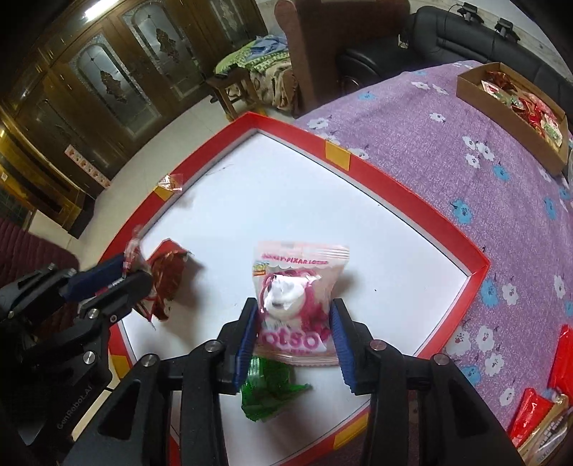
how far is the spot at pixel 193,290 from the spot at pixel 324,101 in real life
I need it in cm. 136.2 centimeters
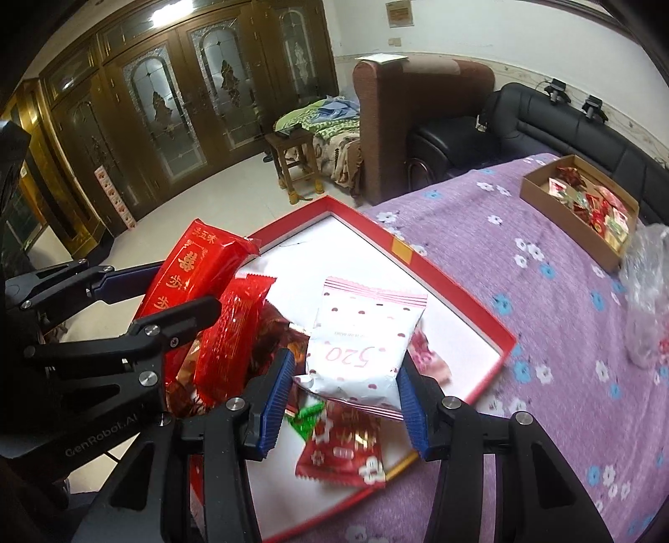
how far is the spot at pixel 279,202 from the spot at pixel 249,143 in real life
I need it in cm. 136.0 centimeters
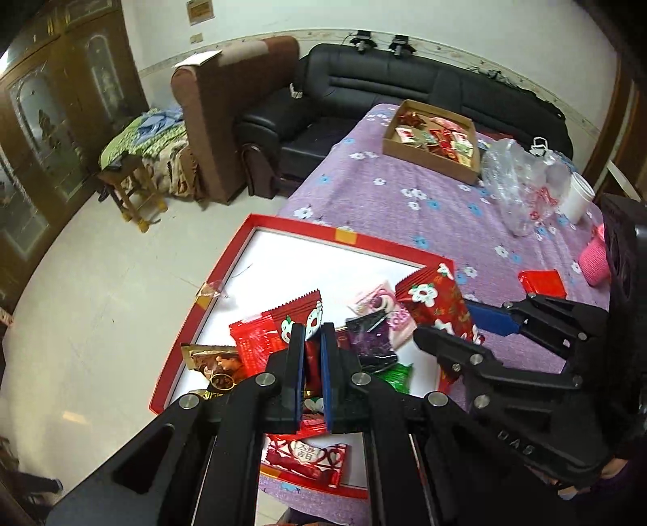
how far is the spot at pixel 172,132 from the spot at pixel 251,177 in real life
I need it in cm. 72.7 centimeters
